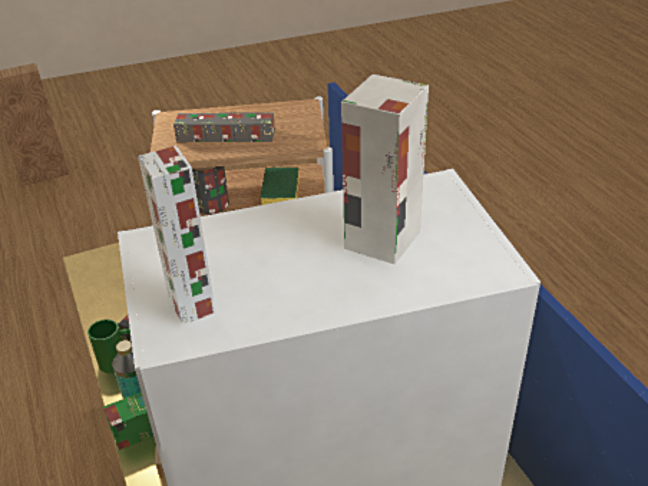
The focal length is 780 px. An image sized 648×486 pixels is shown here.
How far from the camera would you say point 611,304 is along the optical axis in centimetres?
272.3

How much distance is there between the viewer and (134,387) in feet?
5.108

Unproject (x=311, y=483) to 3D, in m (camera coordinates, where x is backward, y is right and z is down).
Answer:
(-1.014, -0.016, 0.320)

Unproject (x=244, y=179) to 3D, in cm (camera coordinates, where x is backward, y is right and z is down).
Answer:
(-167.9, -17.1, -13.4)

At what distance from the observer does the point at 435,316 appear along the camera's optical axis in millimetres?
889

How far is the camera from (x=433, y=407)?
98.7 cm

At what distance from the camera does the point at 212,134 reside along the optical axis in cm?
149.6

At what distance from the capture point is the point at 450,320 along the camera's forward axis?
90.0 cm

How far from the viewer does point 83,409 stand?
7.910ft

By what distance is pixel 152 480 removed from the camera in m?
1.440

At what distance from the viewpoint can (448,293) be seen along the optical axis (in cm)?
89.8
